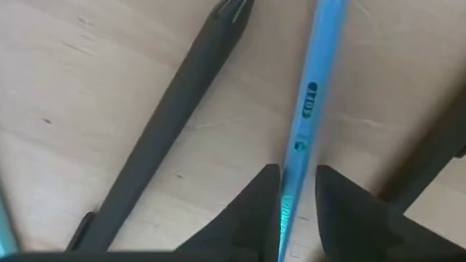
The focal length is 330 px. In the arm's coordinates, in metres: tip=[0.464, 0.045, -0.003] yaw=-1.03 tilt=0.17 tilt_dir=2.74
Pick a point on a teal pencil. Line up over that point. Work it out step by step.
Teal pencil: at (312, 94)
Going straight down, the gripper lands at: (304, 179)
Offset right in the picture ≈ 0.001 m
Offset up in the picture ≈ 0.029 m
Picture right, in the arm's axes = (cos(yaw), sin(yaw)) = (cos(-1.03), sin(-1.03)) = (0.515, -0.857)
Picture up, in the arm's axes = (-sin(yaw), cos(yaw)) = (0.857, 0.515)
Move = offset right * picture right + offset up * picture up = 0.001 * (0.515, -0.857) + 0.029 * (0.857, 0.515) = (0.025, 0.014) m
Target = tip + move = (0.464, 0.045) + (0.025, 0.014) = (0.489, 0.059) m
Length of the move = sqrt(0.025^2 + 0.014^2) = 0.029 m
Lined up to begin with (within 0.02 m)? 0.029 >= 0.02, so no
